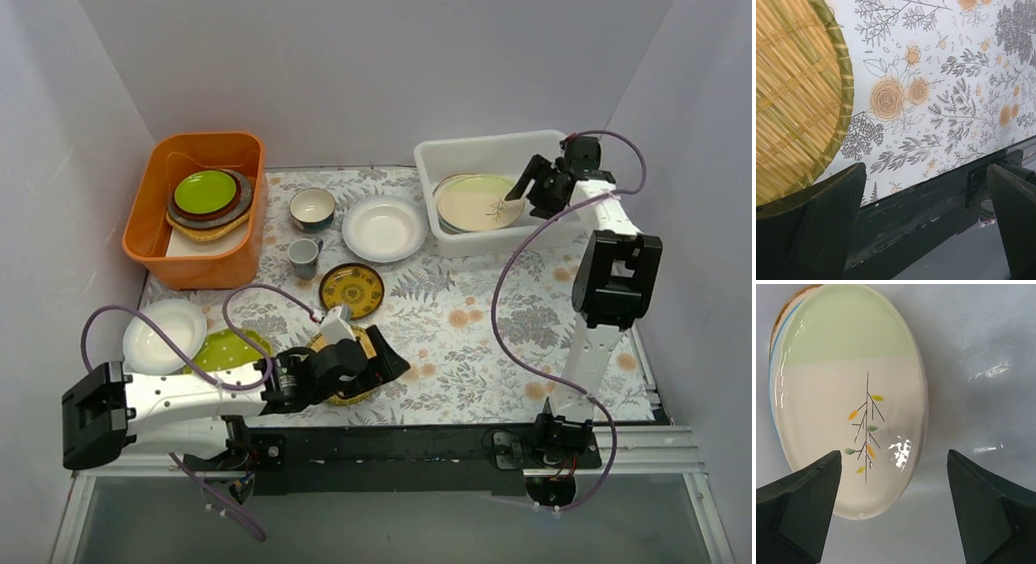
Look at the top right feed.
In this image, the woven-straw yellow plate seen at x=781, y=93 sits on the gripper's left.
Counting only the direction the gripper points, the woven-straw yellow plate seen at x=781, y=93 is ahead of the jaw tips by 1.6 inches.
